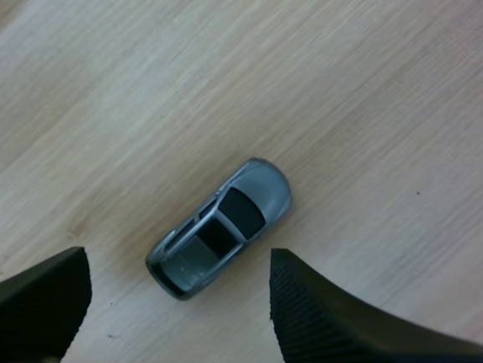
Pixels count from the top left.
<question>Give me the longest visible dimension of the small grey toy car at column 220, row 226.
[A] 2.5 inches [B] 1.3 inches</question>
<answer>[A]</answer>
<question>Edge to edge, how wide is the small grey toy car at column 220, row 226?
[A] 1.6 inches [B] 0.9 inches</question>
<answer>[B]</answer>
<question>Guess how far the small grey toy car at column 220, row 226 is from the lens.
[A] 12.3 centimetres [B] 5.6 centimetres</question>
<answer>[A]</answer>
